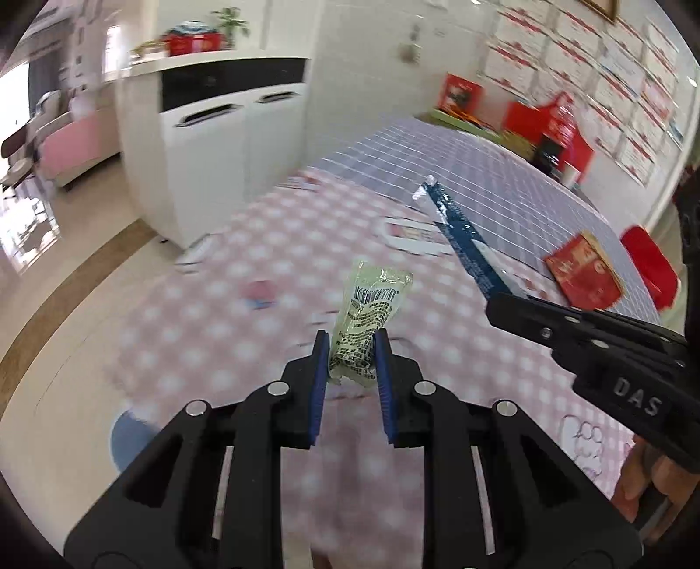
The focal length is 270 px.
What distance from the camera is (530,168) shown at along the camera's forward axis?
69.4cm

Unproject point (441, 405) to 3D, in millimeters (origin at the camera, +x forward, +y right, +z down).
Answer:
(68, 26, 39)

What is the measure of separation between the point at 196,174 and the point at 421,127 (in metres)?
0.837

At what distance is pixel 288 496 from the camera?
98 millimetres

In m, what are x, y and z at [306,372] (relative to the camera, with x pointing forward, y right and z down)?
(0.087, -0.016, 0.035)

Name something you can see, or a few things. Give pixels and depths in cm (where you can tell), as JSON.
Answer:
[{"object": "floor", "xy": [65, 270]}, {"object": "bottle", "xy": [551, 149], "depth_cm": 72.6}, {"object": "blue wrapper", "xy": [463, 243], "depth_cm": 14.3}, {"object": "pink checked tablecloth", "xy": [245, 307], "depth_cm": 17.4}, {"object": "white cabinet", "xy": [219, 153], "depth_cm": 95.0}, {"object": "pale green wrapper", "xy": [369, 315], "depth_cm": 13.0}]

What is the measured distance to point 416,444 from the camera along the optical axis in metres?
0.065

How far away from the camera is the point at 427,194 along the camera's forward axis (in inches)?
6.27

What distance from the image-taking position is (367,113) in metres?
1.237

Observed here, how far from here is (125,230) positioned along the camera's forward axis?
1125 mm

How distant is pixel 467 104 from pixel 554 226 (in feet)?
2.734

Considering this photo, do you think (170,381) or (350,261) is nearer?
(170,381)

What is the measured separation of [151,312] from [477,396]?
236mm

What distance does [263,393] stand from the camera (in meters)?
0.072

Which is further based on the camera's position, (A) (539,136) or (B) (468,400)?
(A) (539,136)

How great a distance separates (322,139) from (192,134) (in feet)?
2.681

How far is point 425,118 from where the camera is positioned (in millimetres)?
815

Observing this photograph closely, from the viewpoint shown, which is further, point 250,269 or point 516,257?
point 516,257
